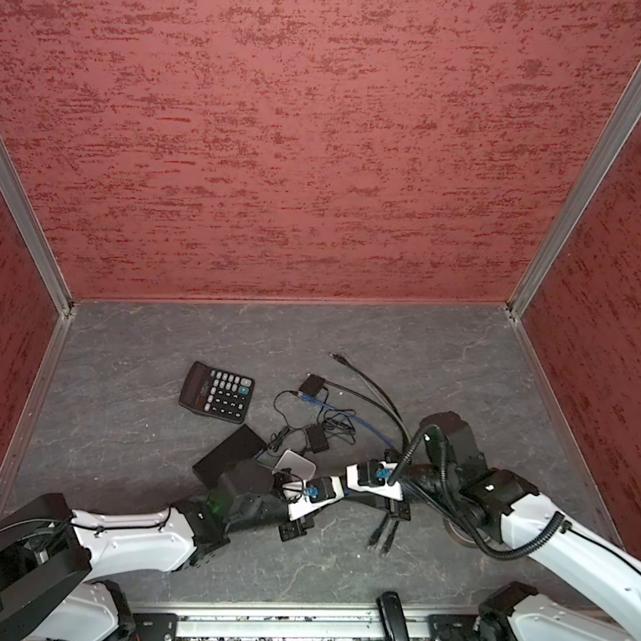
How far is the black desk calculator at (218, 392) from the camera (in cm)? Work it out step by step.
Opposite edges: (184, 382), (251, 403)
True size: about 15.4 cm
Size in the image = sqrt((251 - 184)^2 + (403 - 382)^2) = 70 px
Focal length: about 470 px
Distance = focal length * true size / size in the image = 470 * 15.4 / 70 = 103.4 cm
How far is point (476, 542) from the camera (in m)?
0.567
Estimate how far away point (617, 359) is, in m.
0.926
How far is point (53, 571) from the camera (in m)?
0.435
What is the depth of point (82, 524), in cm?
48.5
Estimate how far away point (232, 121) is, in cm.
90.2
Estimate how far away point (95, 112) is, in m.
0.891
